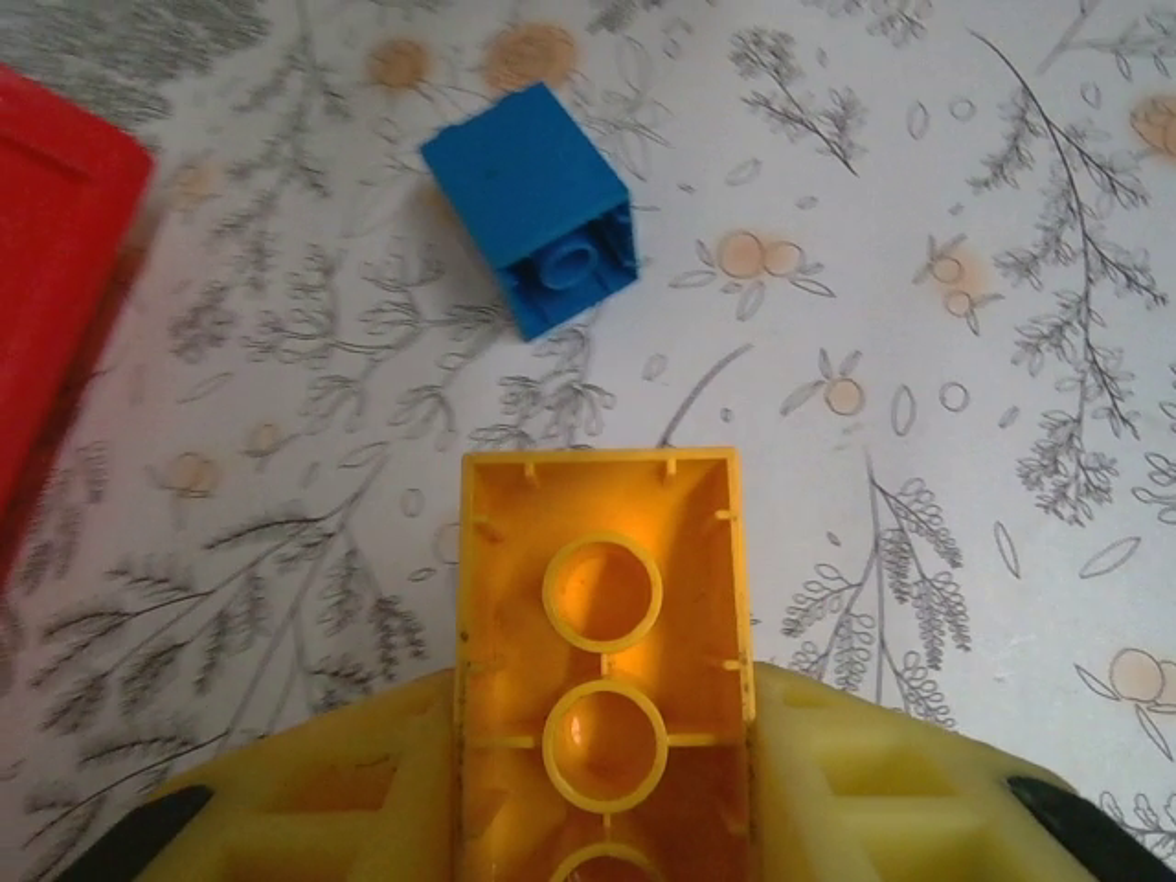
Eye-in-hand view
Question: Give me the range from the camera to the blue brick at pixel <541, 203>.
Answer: 0.144 metres, roughly.

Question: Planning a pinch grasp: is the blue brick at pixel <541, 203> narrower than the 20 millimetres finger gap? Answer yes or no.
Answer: no

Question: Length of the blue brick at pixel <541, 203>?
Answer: It measures roughly 0.048 metres.

